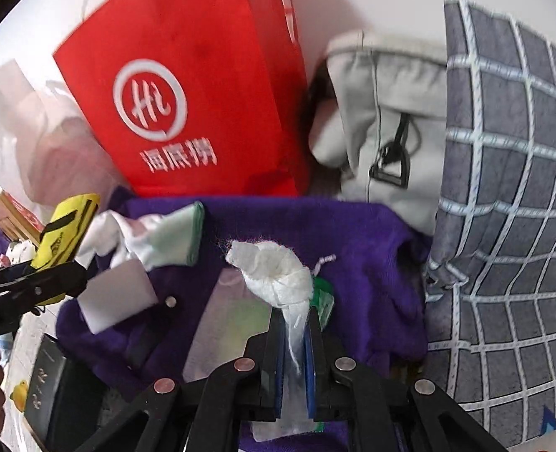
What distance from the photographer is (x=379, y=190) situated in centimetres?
20.6

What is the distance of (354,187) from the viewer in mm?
229

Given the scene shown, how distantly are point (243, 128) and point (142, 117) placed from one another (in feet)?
0.344

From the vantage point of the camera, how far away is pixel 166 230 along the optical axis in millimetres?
271

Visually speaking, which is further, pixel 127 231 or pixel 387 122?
pixel 127 231

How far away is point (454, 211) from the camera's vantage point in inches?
4.97

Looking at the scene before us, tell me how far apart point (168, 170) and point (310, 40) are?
209 mm

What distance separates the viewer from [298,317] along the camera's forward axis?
0.328 ft

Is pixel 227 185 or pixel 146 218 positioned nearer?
pixel 227 185

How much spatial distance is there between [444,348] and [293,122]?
217 mm

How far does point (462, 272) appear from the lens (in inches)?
5.75

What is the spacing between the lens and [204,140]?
0.715ft

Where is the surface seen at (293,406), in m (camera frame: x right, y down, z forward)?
(0.006, 0.081, 0.096)

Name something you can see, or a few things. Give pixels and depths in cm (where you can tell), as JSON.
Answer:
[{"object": "grey bag", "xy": [388, 132], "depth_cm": 18.1}, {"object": "white-and-green rag", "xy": [163, 240], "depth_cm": 26.7}, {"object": "checked cushion", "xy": [539, 215]}, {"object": "white wad", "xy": [276, 273], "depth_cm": 11.1}]

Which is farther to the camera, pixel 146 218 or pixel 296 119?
pixel 146 218

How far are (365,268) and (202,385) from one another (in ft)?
0.504

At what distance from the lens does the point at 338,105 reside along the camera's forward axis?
0.189 meters

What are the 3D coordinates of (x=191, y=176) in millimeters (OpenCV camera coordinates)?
(-91, -53, 257)
